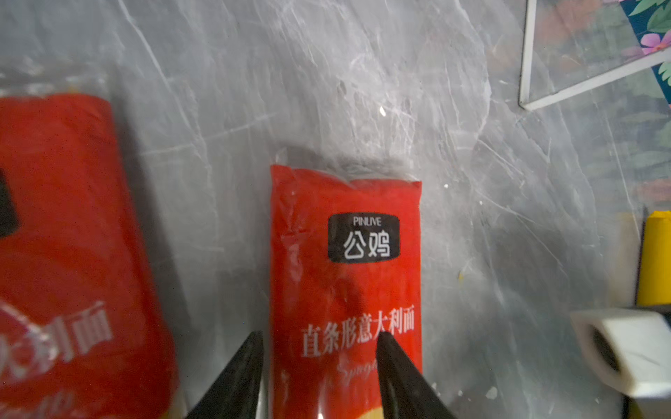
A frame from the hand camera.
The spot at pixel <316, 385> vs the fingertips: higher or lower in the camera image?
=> lower
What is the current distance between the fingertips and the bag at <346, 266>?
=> 0.033 metres
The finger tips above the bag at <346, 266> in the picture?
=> no
